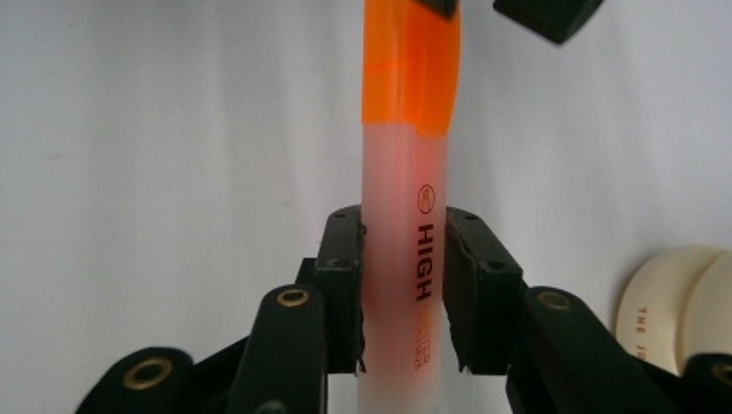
Point to the flat-sided plastic highlighter pen, then give the depth in millimeters. Not visible? Then just say "unknown".

404,262, 78 mm

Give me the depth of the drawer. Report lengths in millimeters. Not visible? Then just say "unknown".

unknown

